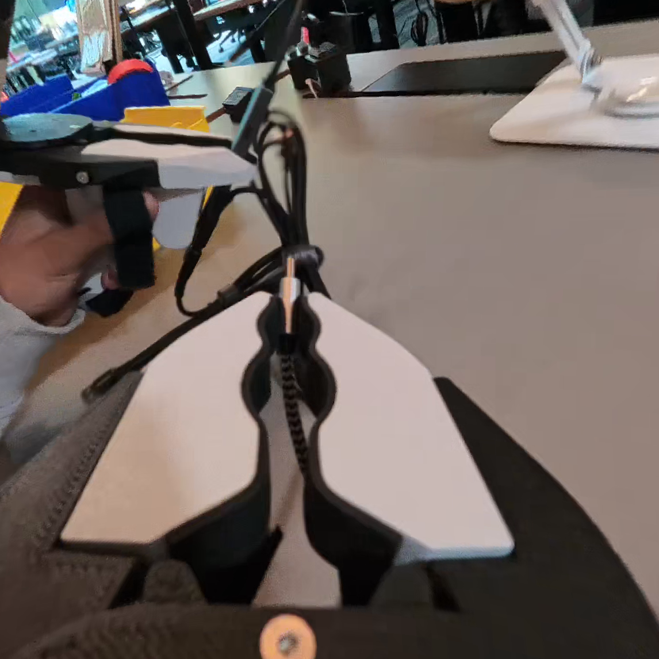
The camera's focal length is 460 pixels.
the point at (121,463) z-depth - 7.4 centimeters
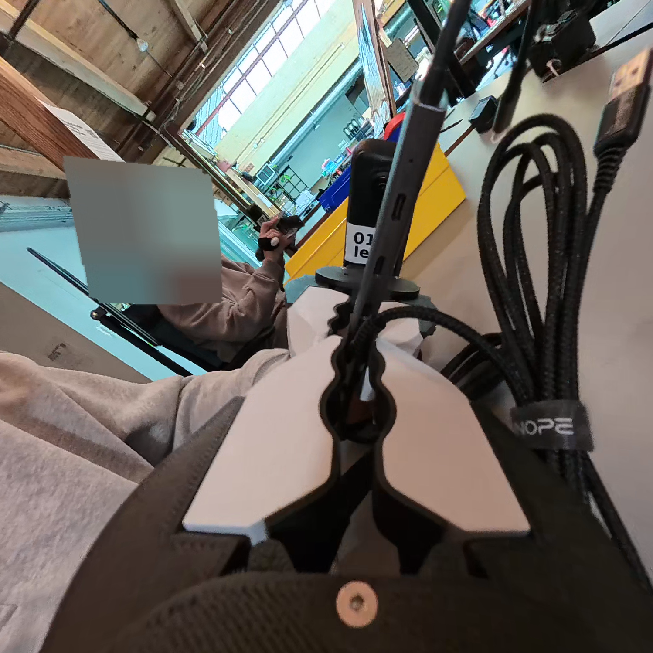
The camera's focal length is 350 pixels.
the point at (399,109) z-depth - 352.9 centimeters
